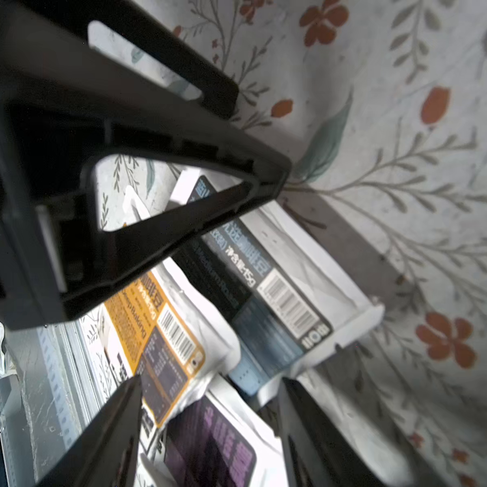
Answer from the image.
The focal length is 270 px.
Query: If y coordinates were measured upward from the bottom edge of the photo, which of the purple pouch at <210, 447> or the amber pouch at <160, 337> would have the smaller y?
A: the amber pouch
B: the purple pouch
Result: B
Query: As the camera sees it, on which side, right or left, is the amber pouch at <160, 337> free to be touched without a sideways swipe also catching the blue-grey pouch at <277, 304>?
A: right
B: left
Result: B
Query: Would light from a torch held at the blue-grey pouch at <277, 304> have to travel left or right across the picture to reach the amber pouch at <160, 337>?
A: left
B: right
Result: A
